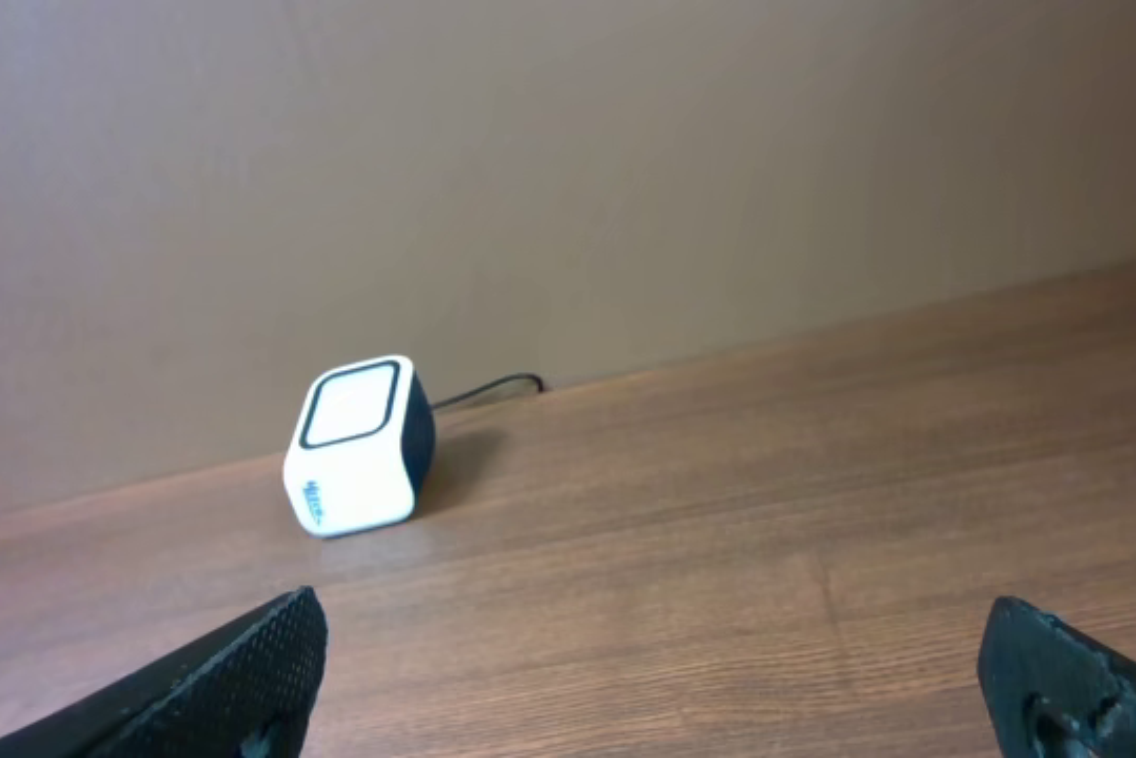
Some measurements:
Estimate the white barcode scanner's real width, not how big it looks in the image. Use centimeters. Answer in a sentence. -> My estimate is 11.0 centimetres.
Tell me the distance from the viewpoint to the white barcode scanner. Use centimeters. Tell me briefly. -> Roughly 48.1 centimetres from the viewpoint.
